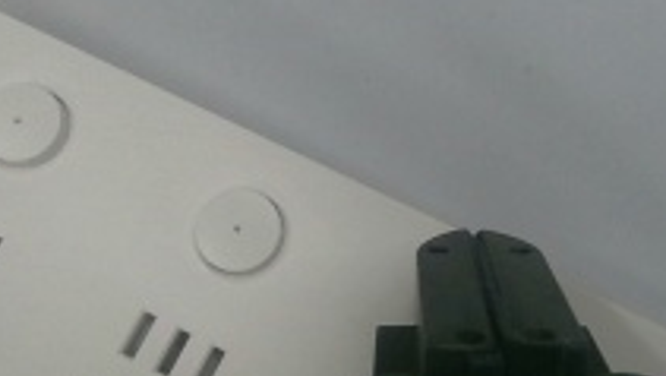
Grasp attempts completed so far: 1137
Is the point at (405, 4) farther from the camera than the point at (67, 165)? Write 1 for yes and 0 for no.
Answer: 1
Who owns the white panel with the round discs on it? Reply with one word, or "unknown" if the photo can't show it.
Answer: Unknown
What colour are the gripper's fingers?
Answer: The gripper's fingers are black.
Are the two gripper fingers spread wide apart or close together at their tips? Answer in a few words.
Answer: Close together
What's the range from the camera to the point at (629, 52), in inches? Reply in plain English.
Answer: The camera is separated from the point at (629, 52) by 6.1 inches.
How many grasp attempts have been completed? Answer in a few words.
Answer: 1137 grasp attempts
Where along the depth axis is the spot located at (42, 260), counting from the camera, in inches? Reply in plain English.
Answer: The distance between the lens and the spot located at (42, 260) is 4.5 inches.
